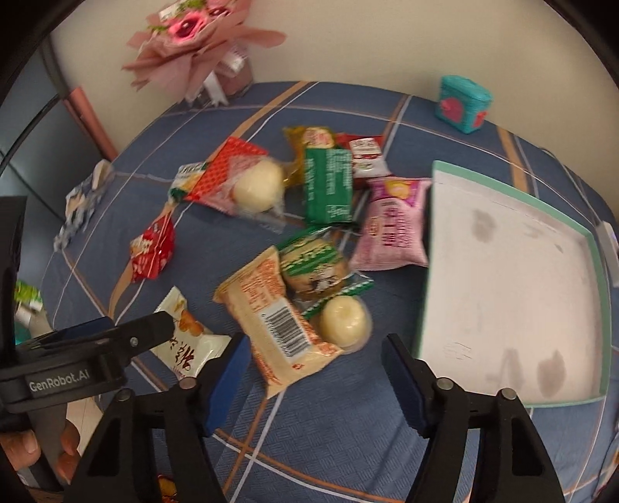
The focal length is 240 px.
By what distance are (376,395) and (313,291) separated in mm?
94

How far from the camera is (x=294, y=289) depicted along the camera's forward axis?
18.3 cm

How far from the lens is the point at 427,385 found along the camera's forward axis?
72 millimetres

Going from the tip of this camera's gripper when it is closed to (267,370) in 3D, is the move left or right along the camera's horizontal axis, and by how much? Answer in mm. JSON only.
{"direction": "left", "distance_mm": 33}

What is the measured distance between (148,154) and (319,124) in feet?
1.20

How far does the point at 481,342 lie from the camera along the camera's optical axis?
163mm

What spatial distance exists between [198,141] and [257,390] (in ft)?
1.33

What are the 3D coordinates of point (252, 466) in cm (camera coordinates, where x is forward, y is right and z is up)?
(14.1, -4.9, -15.7)

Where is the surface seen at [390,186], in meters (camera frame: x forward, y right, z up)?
(0.200, 0.070, 0.078)

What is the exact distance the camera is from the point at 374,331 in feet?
0.60

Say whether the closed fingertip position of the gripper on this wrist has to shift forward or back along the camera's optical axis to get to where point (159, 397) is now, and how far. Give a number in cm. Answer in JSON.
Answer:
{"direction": "back", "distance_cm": 6.4}

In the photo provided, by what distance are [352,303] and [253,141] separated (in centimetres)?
29.3

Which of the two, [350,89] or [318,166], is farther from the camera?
[350,89]

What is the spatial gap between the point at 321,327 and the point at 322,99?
0.41m

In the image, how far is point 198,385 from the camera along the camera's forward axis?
0.07 m

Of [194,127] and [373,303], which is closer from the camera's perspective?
[373,303]

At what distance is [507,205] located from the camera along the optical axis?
21.3cm

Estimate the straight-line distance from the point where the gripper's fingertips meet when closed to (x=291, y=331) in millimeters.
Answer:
30

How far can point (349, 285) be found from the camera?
7.27 inches

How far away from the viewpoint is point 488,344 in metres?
0.16

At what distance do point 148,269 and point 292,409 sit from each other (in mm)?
184

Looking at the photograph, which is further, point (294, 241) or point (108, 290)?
point (108, 290)

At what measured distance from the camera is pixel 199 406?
2.53 inches

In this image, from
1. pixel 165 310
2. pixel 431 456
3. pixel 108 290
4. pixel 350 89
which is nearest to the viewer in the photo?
pixel 431 456

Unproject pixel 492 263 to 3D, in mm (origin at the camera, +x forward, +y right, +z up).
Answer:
(191, 181, 9)

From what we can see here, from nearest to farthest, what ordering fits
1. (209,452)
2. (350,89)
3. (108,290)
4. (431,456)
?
1. (431,456)
2. (209,452)
3. (108,290)
4. (350,89)

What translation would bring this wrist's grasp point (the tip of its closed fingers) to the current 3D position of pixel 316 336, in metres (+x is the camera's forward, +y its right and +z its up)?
(0.031, 0.001, -0.007)
